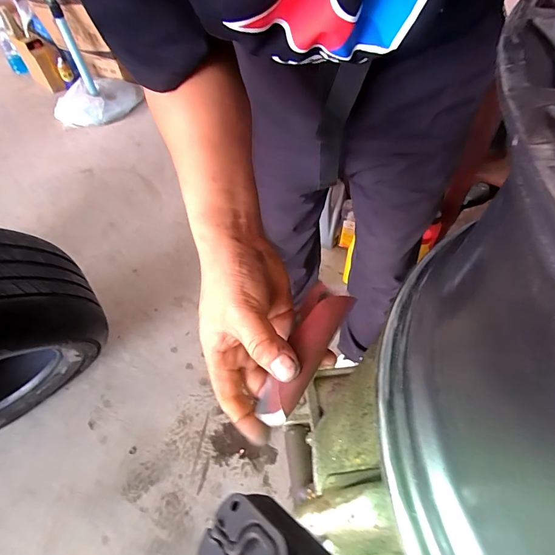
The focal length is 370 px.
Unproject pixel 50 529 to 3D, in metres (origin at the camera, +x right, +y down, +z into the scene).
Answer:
(-0.526, 0.585, 0.852)

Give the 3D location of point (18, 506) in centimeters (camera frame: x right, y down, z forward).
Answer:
(-61.3, 54.1, 87.0)

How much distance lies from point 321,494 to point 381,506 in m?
0.049

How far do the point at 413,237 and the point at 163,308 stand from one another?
89.1cm

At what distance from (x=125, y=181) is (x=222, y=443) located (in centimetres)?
124.6

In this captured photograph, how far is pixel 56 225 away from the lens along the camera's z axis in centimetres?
145.7

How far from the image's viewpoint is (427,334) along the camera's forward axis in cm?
26.0

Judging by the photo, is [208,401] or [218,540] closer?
[218,540]

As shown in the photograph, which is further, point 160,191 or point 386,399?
point 160,191

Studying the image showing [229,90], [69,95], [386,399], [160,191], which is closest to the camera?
[386,399]

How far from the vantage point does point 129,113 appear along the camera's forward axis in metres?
2.018

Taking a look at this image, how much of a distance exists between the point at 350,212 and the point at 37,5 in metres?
1.900

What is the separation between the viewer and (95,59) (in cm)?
203.6

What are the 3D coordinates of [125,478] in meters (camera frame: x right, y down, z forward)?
(-0.380, 0.504, 0.923)

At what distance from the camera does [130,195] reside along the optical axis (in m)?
1.619

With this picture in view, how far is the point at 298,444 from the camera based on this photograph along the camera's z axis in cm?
36.7

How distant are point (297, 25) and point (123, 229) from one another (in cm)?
137.5

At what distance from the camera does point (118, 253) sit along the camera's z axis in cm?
139.5

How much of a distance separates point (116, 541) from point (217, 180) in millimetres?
926

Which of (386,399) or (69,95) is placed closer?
(386,399)

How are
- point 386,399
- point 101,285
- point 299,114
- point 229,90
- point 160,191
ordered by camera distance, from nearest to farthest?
point 386,399 < point 229,90 < point 299,114 < point 101,285 < point 160,191

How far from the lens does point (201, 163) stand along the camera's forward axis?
1.043ft

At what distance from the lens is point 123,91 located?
209.1 cm
